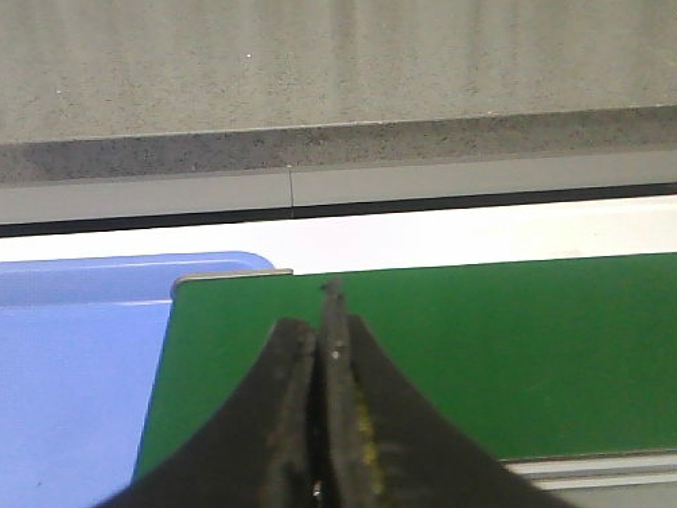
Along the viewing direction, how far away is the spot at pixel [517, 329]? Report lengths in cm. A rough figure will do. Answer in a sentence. The z-distance from the camera to the spot at pixel [517, 329] is 39 centimeters.
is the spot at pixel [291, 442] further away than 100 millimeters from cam nope
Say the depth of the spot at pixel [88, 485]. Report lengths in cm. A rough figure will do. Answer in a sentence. From where the picture was taken, the spot at pixel [88, 485] is about 39 centimeters away.
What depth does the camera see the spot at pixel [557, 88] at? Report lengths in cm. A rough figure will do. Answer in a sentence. The spot at pixel [557, 88] appears at a camera distance of 60 centimeters.
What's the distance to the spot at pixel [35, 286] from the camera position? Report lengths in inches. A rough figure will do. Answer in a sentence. The camera sees the spot at pixel [35, 286] at a depth of 20 inches.
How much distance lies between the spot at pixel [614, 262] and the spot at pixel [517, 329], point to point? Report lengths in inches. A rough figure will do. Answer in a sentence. Measured in 3D, the distance from the spot at pixel [614, 262] to the spot at pixel [517, 329] is 4 inches.
